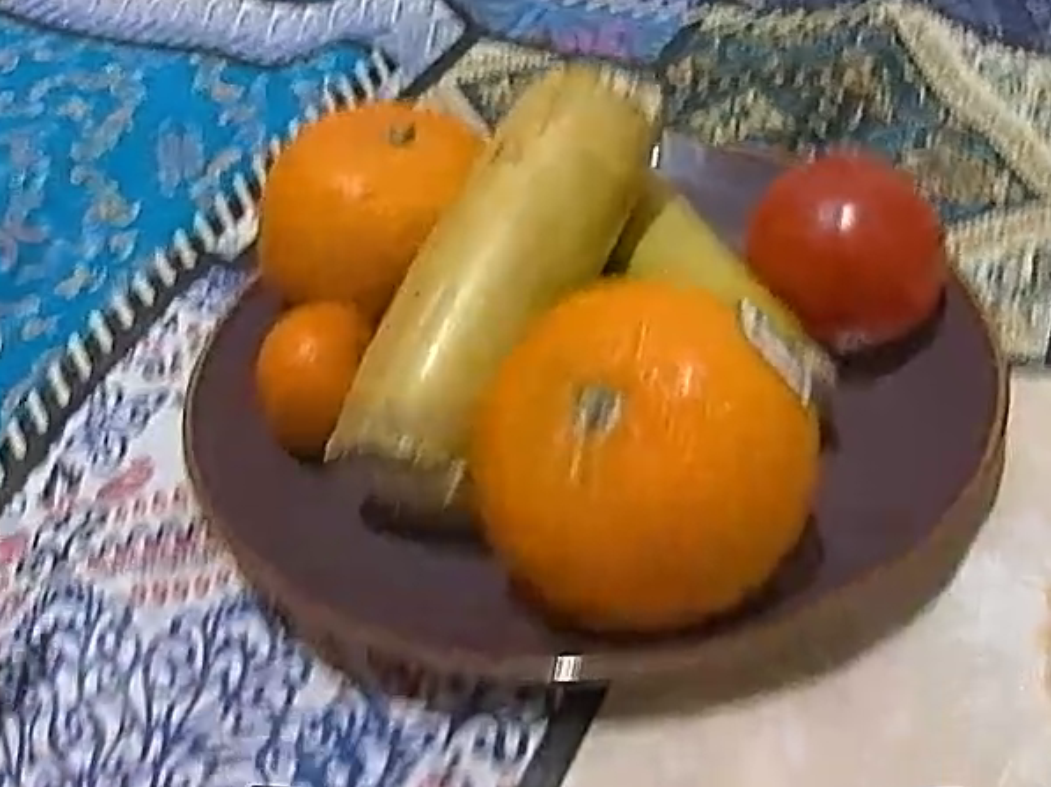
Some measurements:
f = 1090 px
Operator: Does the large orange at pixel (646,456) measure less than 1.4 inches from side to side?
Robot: no
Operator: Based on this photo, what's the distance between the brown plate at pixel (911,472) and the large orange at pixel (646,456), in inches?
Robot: 2.9
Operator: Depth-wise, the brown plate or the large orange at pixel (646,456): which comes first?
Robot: large orange
